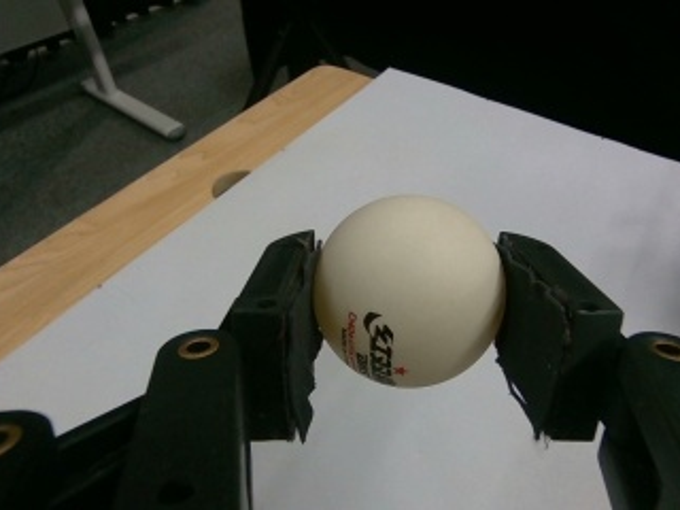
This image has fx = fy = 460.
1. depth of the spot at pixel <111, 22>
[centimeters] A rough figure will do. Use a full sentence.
Along the camera's viewing axis, the spot at pixel <111, 22> is 206 centimeters out.
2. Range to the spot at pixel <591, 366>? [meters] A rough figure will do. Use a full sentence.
The range from the camera to the spot at pixel <591, 366> is 0.07 meters.
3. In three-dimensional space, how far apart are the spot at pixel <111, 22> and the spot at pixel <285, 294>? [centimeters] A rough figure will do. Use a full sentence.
The direct distance between the spot at pixel <111, 22> and the spot at pixel <285, 294> works out to 244 centimeters.
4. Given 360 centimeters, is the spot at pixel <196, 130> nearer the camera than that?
Yes.
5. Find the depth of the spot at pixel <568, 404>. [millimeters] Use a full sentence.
Looking through the camera, the spot at pixel <568, 404> is about 74 millimeters away.
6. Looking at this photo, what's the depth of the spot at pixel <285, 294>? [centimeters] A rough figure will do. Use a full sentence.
The camera is separated from the spot at pixel <285, 294> by 8 centimeters.
